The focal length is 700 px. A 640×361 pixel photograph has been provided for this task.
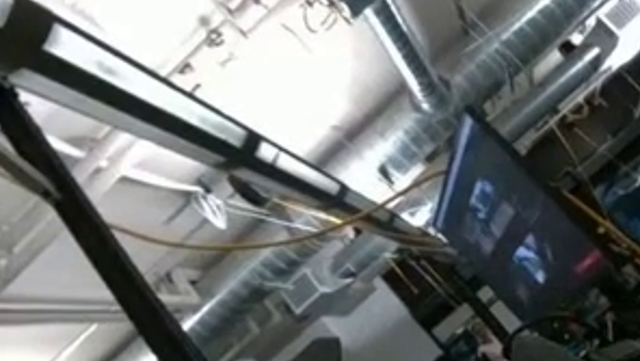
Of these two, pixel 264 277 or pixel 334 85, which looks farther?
pixel 264 277

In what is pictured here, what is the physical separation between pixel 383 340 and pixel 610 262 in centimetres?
451.6

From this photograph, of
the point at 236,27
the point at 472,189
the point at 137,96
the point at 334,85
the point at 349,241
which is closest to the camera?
the point at 472,189

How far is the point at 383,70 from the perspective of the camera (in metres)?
4.802

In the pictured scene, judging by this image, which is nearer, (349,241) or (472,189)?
(472,189)

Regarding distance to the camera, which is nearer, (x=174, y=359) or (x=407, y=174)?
(x=174, y=359)

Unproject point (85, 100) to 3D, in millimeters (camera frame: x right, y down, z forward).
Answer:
(-658, -221, 2059)

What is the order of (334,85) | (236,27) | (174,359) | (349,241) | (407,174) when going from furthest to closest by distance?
(349,241)
(407,174)
(334,85)
(236,27)
(174,359)

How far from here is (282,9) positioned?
11.856 feet

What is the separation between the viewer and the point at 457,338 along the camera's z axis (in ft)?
17.006

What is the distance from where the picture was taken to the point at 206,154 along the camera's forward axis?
2.824 m

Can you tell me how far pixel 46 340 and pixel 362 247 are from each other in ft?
7.949

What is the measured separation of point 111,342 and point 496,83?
3.488m

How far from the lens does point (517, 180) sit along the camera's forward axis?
4.130 feet

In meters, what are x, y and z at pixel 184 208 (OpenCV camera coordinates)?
(-0.944, 0.208, 5.047)

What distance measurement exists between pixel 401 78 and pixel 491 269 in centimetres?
351.8

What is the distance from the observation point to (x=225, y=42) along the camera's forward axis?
3511 millimetres

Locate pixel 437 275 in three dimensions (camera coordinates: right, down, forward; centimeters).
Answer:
(95.0, 76.6, 554.7)

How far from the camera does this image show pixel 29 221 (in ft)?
12.702

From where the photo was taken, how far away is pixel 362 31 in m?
4.270

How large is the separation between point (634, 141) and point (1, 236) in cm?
454.8

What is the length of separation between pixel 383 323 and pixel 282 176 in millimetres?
2599

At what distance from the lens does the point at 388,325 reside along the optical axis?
5525 mm
